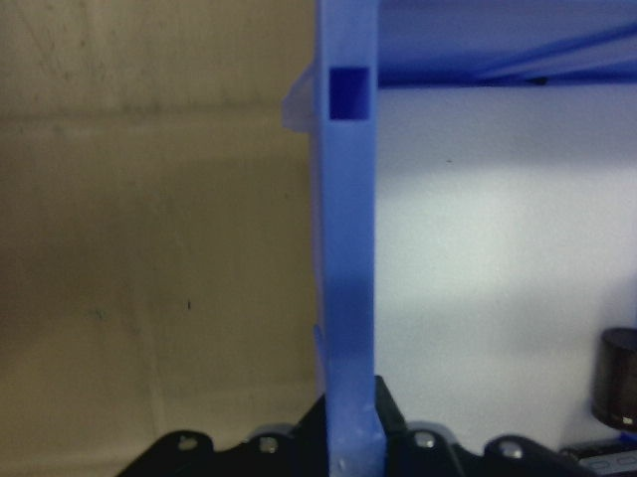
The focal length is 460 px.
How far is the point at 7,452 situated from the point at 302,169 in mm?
291

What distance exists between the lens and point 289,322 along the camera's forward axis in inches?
13.12

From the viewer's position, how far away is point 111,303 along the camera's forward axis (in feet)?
1.022

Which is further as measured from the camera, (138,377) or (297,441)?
(138,377)

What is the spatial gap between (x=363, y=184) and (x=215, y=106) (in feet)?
0.708

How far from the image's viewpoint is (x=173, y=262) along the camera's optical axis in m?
0.311

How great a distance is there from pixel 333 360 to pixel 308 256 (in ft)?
0.688

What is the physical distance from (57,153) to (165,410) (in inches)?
7.59

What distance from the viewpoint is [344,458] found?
0.119 meters

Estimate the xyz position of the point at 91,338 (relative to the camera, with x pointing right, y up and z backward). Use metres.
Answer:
(-0.159, -0.069, -0.315)

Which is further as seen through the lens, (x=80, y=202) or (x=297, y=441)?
(x=80, y=202)

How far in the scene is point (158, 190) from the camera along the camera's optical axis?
29.9 cm

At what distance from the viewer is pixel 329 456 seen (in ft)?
0.387

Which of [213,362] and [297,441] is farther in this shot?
[213,362]

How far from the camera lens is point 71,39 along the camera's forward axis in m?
0.271

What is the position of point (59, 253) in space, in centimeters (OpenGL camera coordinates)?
(-17.1, -1.0, -29.9)

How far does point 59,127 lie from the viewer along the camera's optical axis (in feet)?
0.924

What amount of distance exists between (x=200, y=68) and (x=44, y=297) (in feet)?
0.598

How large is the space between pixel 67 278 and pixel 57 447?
130 millimetres

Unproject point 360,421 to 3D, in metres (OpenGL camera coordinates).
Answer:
(0.010, -0.047, -0.118)

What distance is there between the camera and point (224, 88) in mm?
290
